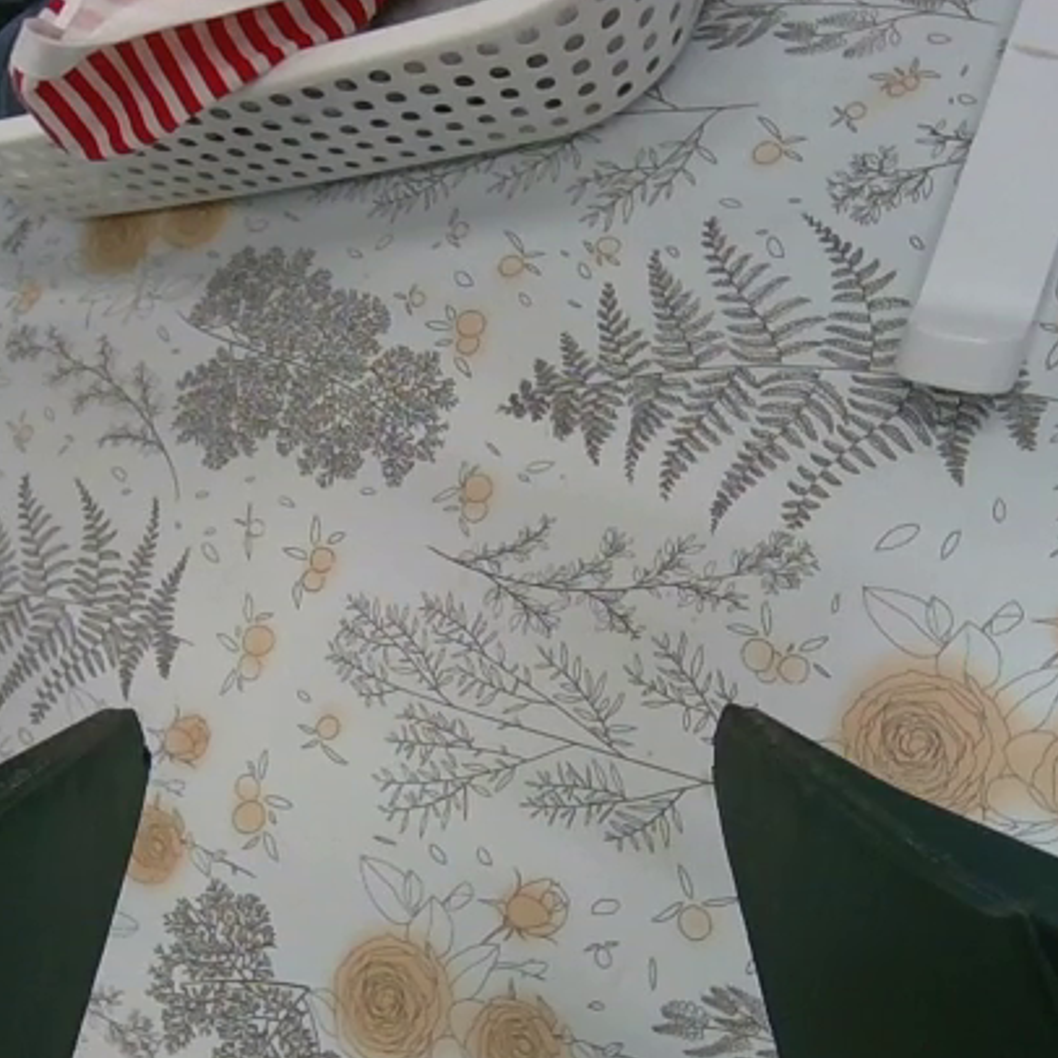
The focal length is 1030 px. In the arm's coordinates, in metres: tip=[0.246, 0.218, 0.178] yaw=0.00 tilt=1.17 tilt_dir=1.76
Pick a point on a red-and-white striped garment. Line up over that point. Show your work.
Red-and-white striped garment: at (131, 95)
Spot straight below the gripper: (671, 803)
Gap right in the image ≈ -0.115 m
Gap up in the image ≈ 0.192 m
Image right, in the arm's axes = (cos(yaw), sin(yaw)) = (cos(0.00), sin(0.00)) = (1.000, 0.000)
Image up, in the arm's axes = (-sin(yaw), cos(yaw)) = (0.000, 1.000)
Move = gap right × image right + gap up × image up = -0.115 × (1.000, 0.000) + 0.192 × (0.000, 1.000) = (-0.115, 0.192) m
New position = tip + move = (0.246, 0.218) + (-0.115, 0.192) = (0.131, 0.410) m
Length of the move = √((-0.115)² + 0.192²) = 0.224 m
Lined up already (within 0.02 m)? 0.224 ≥ 0.02, so no
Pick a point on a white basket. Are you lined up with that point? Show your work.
White basket: at (535, 63)
Spot straight below the gripper: (671, 803)
Gap right in the image ≈ -0.014 m
Gap up in the image ≈ 0.209 m
Image right, in the arm's axes = (cos(yaw), sin(yaw)) = (cos(0.00), sin(0.00)) = (1.000, 0.000)
Image up, in the arm's axes = (-sin(yaw), cos(yaw)) = (0.000, 1.000)
Move = gap right × image right + gap up × image up = -0.014 × (1.000, 0.000) + 0.209 × (0.000, 1.000) = (-0.014, 0.209) m
New position = tip + move = (0.246, 0.218) + (-0.014, 0.209) = (0.232, 0.427) m
Length of the move = √((-0.014)² + 0.209²) = 0.209 m
Lined up (within 0.02 m)? 0.209 ≥ 0.02, so no
